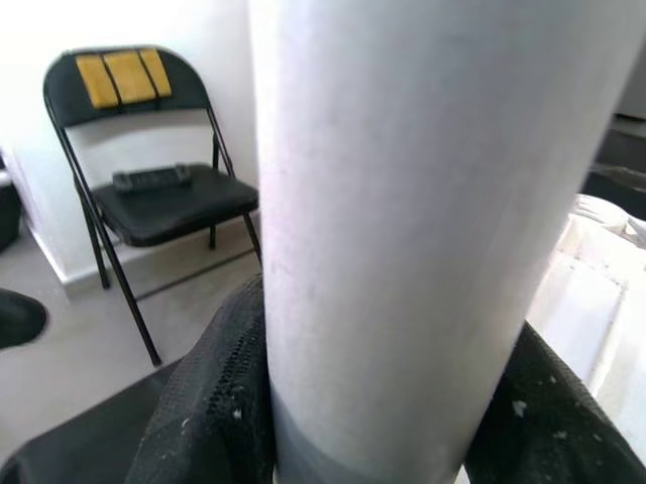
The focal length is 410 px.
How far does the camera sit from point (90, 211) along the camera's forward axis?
3.298 feet

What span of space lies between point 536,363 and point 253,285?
4.9 cm

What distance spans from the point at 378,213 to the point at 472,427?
37mm

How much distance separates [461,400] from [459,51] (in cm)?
4.4

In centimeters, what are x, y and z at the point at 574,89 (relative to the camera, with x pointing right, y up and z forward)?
(2.6, 1.6, 4.3)

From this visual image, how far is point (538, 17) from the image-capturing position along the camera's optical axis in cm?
3.9

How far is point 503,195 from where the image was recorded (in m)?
0.047

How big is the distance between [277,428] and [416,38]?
5.9 cm

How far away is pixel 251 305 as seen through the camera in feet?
0.233

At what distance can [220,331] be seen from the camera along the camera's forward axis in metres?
0.068

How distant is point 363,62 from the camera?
42 mm

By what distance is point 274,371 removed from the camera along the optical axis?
6.1 cm

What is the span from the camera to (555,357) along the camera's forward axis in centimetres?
6.4

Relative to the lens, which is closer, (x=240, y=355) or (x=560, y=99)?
(x=560, y=99)

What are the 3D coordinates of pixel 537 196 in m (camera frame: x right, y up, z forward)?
(0.025, 0.005, 0.048)

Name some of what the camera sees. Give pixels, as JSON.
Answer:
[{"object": "leg", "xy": [424, 202]}]
